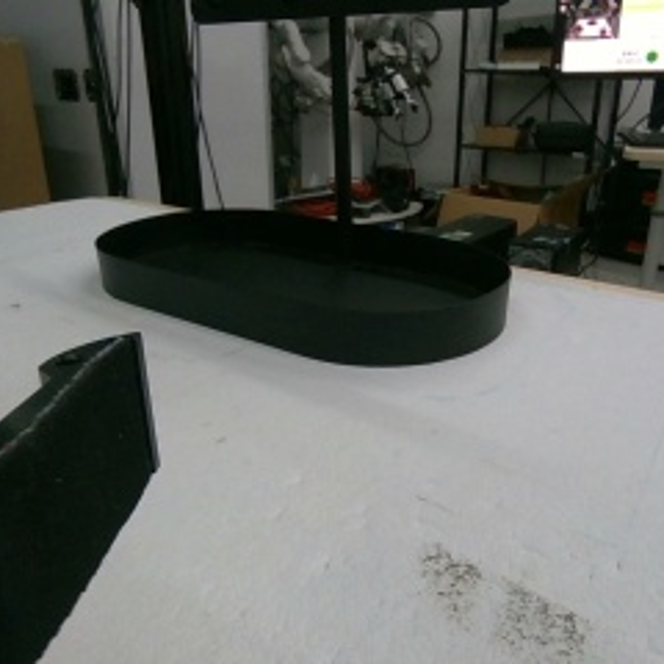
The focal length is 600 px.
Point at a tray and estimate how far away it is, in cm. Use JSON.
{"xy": [200, 261], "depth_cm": 46.8}
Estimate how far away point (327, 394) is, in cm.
27.7
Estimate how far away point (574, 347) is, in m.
0.327
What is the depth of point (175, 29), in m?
1.380
